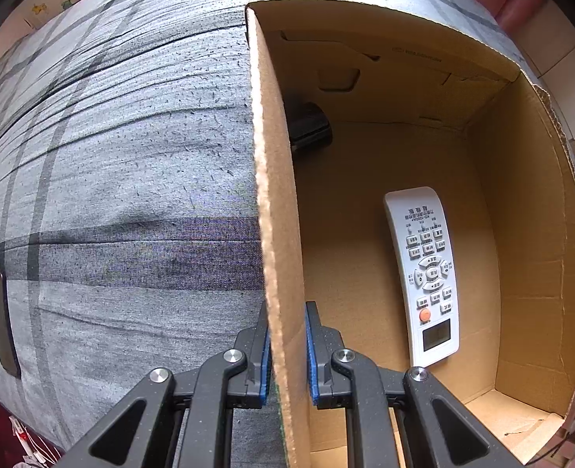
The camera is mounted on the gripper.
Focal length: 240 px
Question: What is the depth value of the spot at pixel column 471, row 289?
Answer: 16.5 centimetres.

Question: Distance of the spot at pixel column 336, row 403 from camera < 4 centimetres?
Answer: No.

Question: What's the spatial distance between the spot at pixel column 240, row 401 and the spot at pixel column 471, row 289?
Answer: 20.6 centimetres.

